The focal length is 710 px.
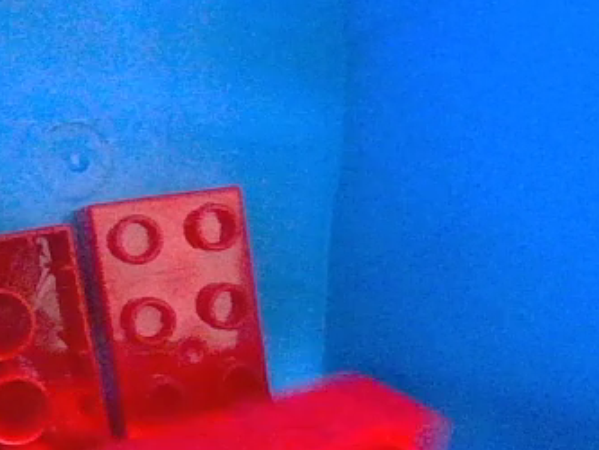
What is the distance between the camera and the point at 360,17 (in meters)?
0.175

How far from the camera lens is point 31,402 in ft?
0.401

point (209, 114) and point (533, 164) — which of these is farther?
point (209, 114)

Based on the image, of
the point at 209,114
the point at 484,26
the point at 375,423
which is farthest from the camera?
the point at 209,114

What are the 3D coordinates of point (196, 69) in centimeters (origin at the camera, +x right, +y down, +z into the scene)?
(-2.3, -3.4, 16.1)

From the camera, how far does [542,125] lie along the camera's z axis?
0.122 meters

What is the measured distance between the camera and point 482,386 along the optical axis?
127mm

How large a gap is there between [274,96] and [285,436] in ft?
0.282

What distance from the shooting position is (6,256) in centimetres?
12.2

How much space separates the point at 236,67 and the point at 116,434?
8.5cm

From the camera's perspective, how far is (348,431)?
112mm

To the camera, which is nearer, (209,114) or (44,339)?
(44,339)

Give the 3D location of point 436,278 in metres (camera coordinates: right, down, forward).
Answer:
(0.027, 0.011, 0.141)

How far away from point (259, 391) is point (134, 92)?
0.069m

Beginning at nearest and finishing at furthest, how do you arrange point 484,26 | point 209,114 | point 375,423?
point 375,423 → point 484,26 → point 209,114

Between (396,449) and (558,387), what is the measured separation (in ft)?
0.090

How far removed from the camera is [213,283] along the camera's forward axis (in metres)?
0.139

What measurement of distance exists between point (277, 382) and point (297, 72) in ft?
0.240

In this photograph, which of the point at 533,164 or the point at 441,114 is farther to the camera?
the point at 441,114

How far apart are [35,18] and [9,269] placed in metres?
0.055

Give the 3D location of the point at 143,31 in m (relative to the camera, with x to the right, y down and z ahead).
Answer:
(-0.034, -0.041, 0.156)

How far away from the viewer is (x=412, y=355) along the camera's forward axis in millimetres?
145

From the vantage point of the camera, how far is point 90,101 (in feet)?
0.494
